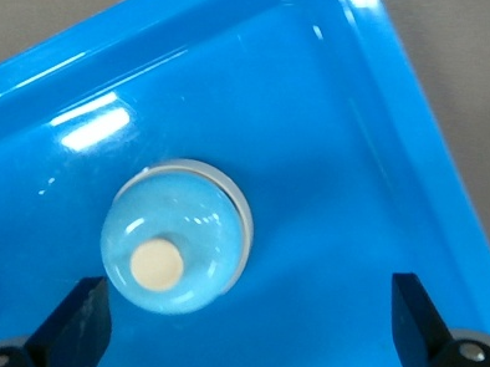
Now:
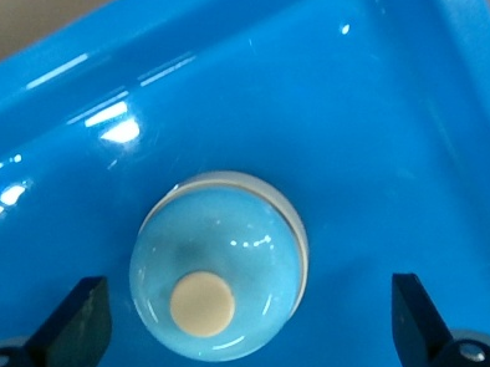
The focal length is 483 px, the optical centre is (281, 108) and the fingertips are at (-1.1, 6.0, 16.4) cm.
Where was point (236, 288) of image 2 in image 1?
[186, 253]
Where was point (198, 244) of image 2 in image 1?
[156, 217]
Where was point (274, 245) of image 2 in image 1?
[220, 221]
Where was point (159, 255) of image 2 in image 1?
[124, 226]
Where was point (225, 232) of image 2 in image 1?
[180, 208]
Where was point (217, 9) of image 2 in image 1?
[180, 25]
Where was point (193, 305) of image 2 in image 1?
[150, 265]
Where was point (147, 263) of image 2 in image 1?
[114, 232]
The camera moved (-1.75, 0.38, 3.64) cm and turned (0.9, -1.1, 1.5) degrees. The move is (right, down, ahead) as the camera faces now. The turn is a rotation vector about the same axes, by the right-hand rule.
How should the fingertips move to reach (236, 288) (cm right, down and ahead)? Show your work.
In image 1: (186, 253)
Lens distortion: small
Without the rotation = (186, 253) rotated by (-0.9, 1.1, -1.5) degrees = (199, 263)
Disparity in x = 199 - 236 = -37 px
Pixels from centre = 199 - 281 = -82 px
Depth = (focal length * move right - pixels from centre * move ahead) / disparity = (483 * (-1.75) - (-82) * 3.64) / (-37) = (-845.25 - (-298.48)) / (-37) = -546.77 / (-37) = 14.8 cm
Right of the camera = (x - centre x) * depth / focal length = (236 - 281) * 14.8 / 483 = -1.4 cm
Down from the camera = (y - centre y) * depth / focal length = (288 - 108) * 14.8 / 483 = 5.5 cm
From the fingertips = (right, down, depth) - fingertips = (-1.4, 5.5, 14.8) - (-1.1, 6.0, 16.4) = (-0.3, -0.5, -1.6) cm
Is that point where the fingertips would close? yes
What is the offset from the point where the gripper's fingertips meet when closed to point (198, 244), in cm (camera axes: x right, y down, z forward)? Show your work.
In image 1: (156, 217)
Lens distortion: small
Without the rotation = (156, 217) rotated by (-0.9, 1.1, -1.5) degrees = (168, 228)
Disparity in x = 168 - 198 = -30 px
Pixels from centre = 168 - 281 = -113 px
Depth = (focal length * move right - pixels from centre * move ahead) / disparity = (483 * (-1.75) - (-113) * 3.64) / (-30) = (-845.25 - (-411.32)) / (-30) = -433.93 / (-30) = 14.5 cm
Right of the camera = (x - centre x) * depth / focal length = (198 - 281) * 14.5 / 483 = -2.5 cm
Down from the camera = (y - centre y) * depth / focal length = (244 - 108) * 14.5 / 483 = 4.1 cm
From the fingertips = (right, down, depth) - fingertips = (-2.5, 4.1, 14.5) - (-1.1, 6.0, 16.4) = (-1.4, -1.9, -1.9) cm
Is that point where the fingertips would close? no
